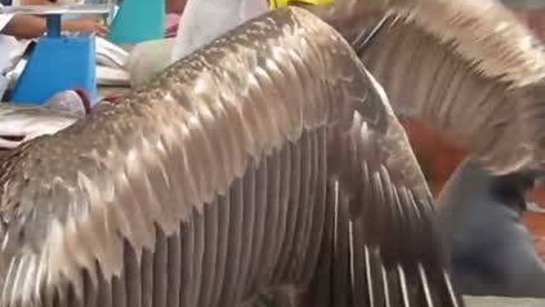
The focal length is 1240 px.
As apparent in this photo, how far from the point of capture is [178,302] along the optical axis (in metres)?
2.66

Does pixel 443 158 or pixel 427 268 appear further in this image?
pixel 443 158

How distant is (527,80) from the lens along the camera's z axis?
366 centimetres

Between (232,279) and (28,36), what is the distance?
305cm

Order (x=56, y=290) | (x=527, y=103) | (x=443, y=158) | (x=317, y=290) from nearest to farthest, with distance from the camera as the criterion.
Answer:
(x=56, y=290)
(x=317, y=290)
(x=527, y=103)
(x=443, y=158)

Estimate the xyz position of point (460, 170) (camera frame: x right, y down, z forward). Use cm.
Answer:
(74, 7, 496)

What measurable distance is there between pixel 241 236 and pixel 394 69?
4.50 ft

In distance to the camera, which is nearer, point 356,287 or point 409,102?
point 356,287

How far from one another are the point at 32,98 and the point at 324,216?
8.85ft

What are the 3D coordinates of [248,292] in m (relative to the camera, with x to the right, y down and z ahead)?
(-0.06, 0.31, 2.78)

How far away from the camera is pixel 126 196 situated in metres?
2.54

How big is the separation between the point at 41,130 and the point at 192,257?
64.1 inches

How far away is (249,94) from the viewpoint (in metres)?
2.70

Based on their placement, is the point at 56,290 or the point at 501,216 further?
the point at 501,216

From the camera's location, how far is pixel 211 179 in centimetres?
264

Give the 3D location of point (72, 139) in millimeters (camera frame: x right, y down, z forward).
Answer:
(-423, -28, 2605)

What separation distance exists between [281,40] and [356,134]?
32 centimetres

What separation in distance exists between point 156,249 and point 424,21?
1554mm

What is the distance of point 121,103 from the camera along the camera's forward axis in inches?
105

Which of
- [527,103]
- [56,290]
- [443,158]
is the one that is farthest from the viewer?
[443,158]

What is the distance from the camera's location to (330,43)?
2900 mm

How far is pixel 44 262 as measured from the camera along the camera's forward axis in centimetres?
250

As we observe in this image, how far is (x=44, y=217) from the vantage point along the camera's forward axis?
252cm
